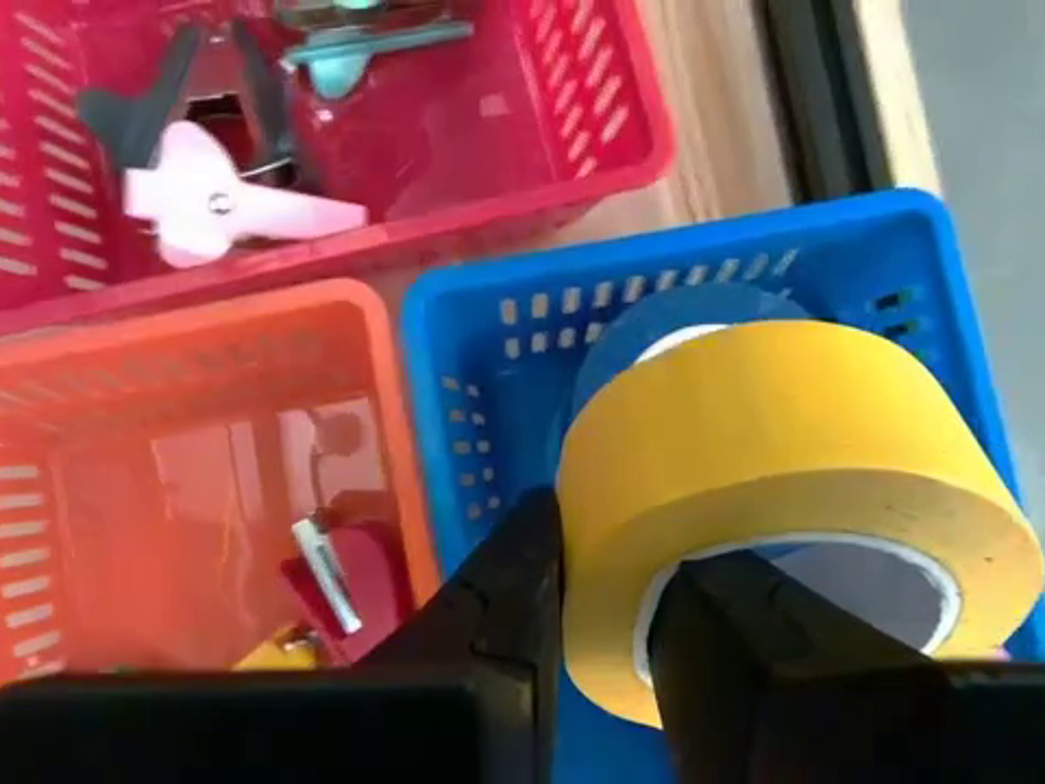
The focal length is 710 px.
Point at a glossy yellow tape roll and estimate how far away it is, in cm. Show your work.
Location: (782, 434)
Edge pixels: (567, 554), (988, 461)
Size in pixels = √((988 − 567)² + (554 − 461)²) = 431 px
Actual size ≈ 4.8 cm
Distance from the camera = focal length × actual size / size in pixels = 710 × 4.8 / 431 = 7.9 cm
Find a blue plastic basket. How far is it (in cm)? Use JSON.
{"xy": [508, 316], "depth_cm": 15.2}
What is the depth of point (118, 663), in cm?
17.8
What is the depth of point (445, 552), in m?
0.131
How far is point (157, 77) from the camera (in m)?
0.175
